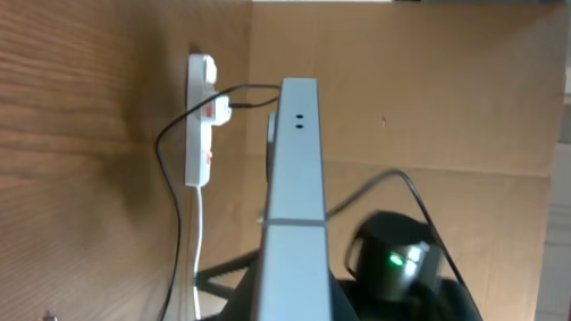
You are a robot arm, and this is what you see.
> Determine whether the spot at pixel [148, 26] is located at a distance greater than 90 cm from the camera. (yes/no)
no
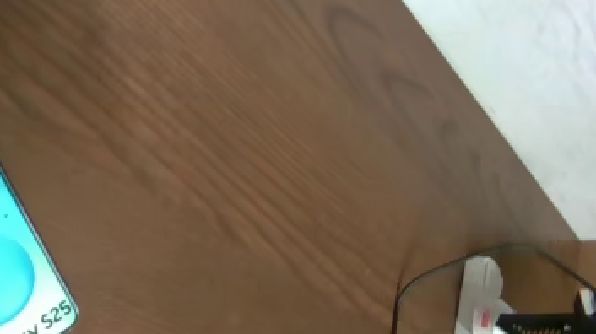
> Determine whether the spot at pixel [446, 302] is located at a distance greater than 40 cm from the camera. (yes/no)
yes
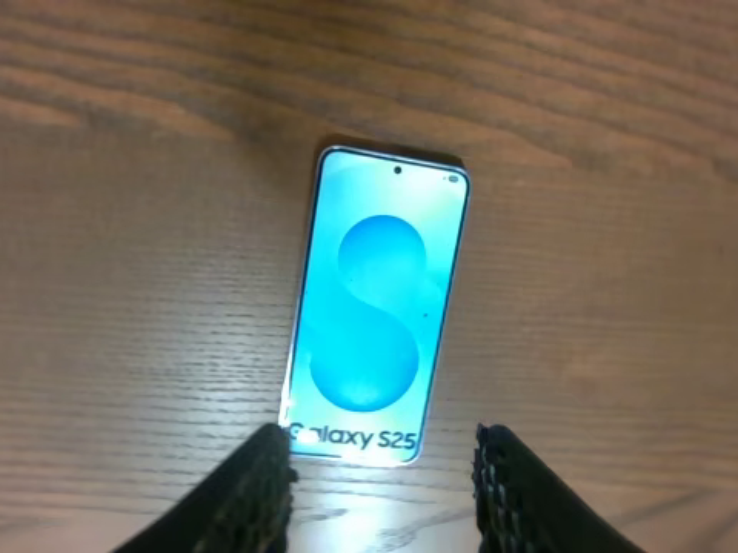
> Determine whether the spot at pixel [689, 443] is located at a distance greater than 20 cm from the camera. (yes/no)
yes
